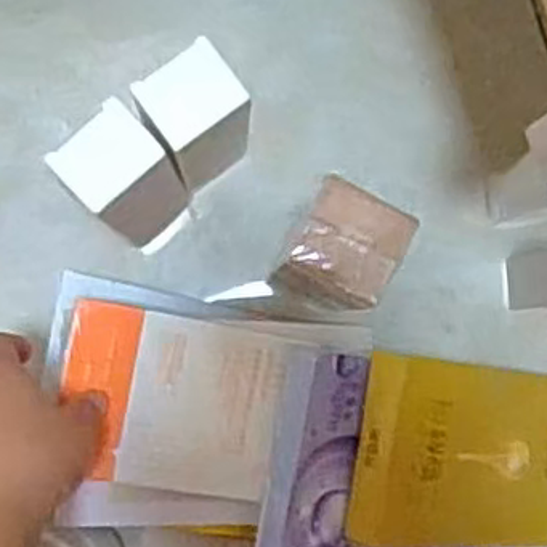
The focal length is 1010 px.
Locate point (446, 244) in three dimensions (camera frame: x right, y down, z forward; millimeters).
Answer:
(112, -19, 649)

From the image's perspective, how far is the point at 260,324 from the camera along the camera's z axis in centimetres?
54.9

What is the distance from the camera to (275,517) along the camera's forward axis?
1.743 ft

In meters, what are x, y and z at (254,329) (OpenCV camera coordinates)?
(-0.010, 0.030, 0.544)

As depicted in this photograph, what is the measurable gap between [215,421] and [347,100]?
22.7 centimetres

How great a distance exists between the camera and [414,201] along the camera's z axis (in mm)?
650

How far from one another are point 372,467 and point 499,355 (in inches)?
5.87

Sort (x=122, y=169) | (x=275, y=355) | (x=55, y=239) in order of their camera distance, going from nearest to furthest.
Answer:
(x=122, y=169), (x=275, y=355), (x=55, y=239)

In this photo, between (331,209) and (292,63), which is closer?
(331,209)

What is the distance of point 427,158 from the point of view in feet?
2.13

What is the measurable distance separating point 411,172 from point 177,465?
0.802ft

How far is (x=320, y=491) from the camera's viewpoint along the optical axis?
0.54 m

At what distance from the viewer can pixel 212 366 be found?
54.1 centimetres

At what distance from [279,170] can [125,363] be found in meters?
0.18

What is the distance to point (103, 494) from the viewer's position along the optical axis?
0.54m

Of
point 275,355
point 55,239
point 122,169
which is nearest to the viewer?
point 122,169

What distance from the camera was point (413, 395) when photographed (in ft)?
1.77

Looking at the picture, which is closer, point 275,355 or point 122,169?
point 122,169

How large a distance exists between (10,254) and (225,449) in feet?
0.64

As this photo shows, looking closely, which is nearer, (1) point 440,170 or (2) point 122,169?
(2) point 122,169

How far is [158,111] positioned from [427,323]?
9.63 inches

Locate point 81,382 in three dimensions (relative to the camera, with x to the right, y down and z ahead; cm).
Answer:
(-10.0, 5.7, 53.0)

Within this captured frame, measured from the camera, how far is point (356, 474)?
54.8 cm
